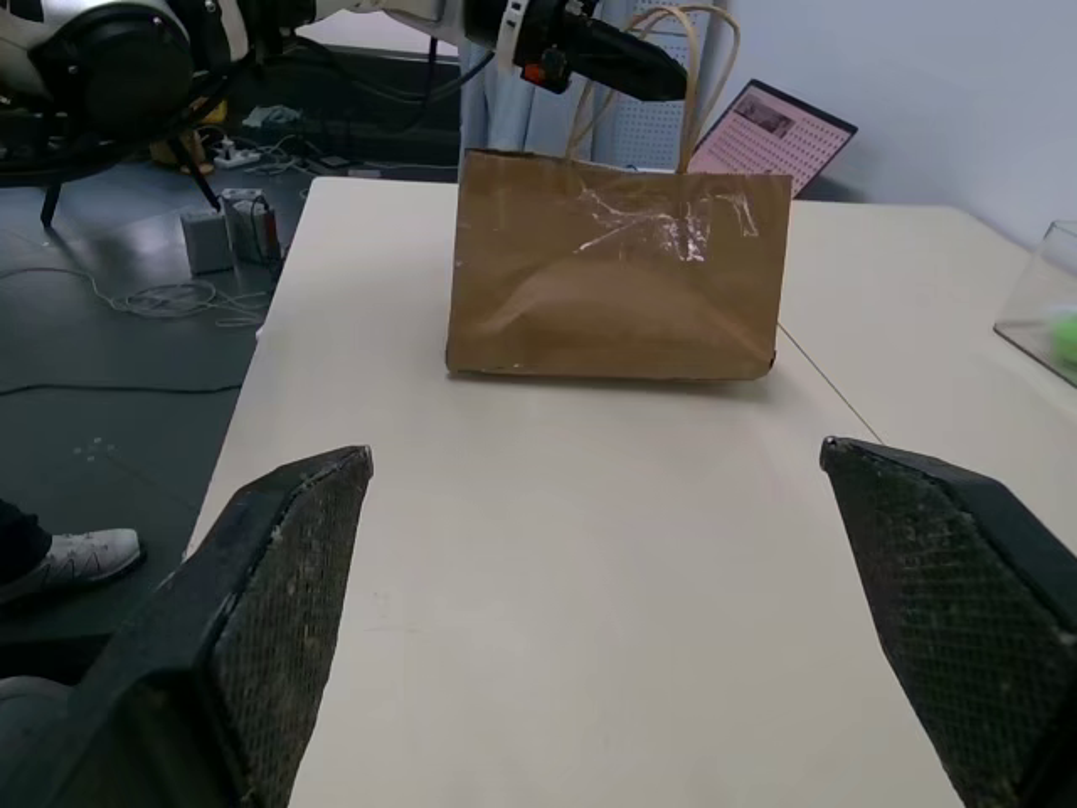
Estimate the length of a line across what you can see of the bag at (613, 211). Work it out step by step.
Physical size ≈ 19.4 cm
Edges: (460, 204), (788, 220)
Size in the image = √((788 − 460)² + (220 − 204)²) = 328 px
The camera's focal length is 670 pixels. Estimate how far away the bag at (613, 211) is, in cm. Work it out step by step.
Distance = focal length × physical size ÷ size in the image = 670 × 19.4 ÷ 328 = 39.6 cm
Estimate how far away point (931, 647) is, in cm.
7.5
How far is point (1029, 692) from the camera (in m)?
0.061
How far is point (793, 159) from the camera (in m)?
0.894
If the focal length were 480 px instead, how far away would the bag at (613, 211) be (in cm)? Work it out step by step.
Distance = focal length × physical size ÷ size in the image = 480 × 19.4 ÷ 328 = 28.4 cm
